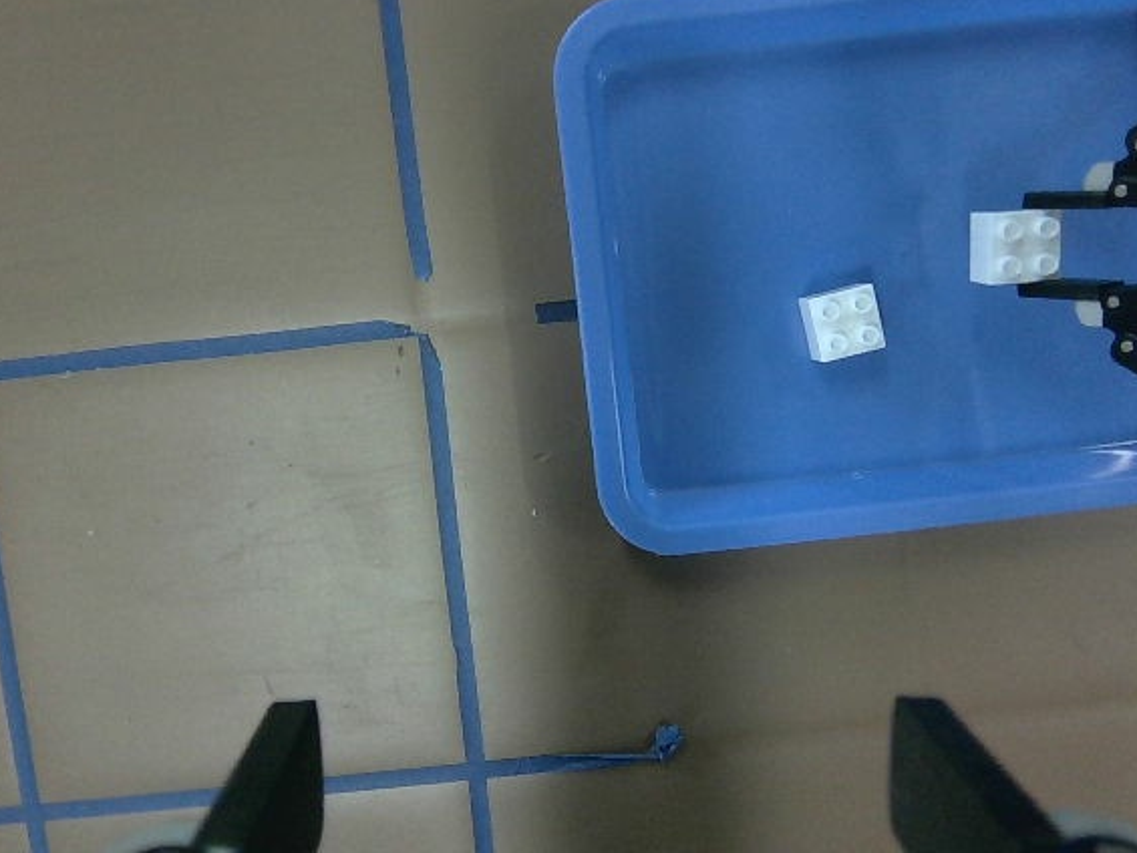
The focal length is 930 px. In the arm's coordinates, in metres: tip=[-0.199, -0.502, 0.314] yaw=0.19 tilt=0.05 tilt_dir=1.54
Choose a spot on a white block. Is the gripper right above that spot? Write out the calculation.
White block: at (840, 318)
Going straight down, the gripper lands at: (560, 447)
Error right in the picture ≈ 0.138 m
Error up in the picture ≈ 0.064 m
Picture right, in the arm's axes = (cos(yaw), sin(yaw)) = (cos(0.19), sin(0.19)) = (0.982, 0.189)
Picture up, in the arm's axes = (-sin(yaw), cos(yaw)) = (-0.189, 0.982)
Move = error right × picture right + error up × picture up = 0.138 × (0.982, 0.189) + 0.064 × (-0.189, 0.982) = (0.123, 0.089) m
New position = tip + move = (-0.199, -0.502) + (0.123, 0.089) = (-0.076, -0.413) m
Distance to move = √(0.123² + 0.089²) = 0.152 m
Lined up (within 0.02 m)? 0.152 ≥ 0.02, so no
